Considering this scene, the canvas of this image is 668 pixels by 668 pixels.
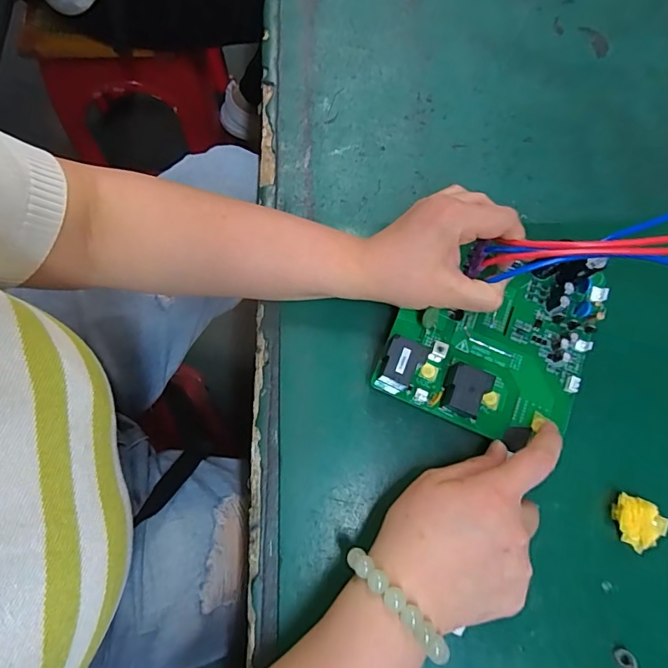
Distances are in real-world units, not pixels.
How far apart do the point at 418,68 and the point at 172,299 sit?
13.11 inches

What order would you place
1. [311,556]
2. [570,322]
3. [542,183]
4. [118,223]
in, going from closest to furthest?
[118,223] → [311,556] → [570,322] → [542,183]

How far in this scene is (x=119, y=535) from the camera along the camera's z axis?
0.264 meters

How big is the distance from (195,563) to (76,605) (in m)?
0.244

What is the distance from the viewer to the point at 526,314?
0.382 m

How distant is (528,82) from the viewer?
1.545 ft

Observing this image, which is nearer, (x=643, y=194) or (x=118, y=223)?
(x=118, y=223)

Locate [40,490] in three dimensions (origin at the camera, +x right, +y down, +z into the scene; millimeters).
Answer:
(-141, 75, 222)

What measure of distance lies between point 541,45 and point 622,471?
0.406 m

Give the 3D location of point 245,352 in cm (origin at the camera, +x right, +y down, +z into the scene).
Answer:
(-19.3, 4.0, 102.4)

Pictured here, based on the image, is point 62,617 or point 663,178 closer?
point 62,617

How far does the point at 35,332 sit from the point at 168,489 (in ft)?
0.928

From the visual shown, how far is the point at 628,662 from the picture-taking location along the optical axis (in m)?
0.337

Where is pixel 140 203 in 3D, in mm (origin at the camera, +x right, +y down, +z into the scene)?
(-131, -88, 310)

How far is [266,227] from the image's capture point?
34.0 centimetres

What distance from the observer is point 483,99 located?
1.511 ft

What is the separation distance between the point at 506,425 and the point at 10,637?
0.309 metres

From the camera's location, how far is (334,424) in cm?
36.5

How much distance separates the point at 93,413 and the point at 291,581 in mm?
174

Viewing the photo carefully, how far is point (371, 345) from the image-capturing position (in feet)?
1.249

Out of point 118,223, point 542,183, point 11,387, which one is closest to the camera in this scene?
point 11,387

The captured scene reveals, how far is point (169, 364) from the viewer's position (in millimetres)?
515

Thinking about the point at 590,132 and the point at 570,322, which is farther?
the point at 590,132
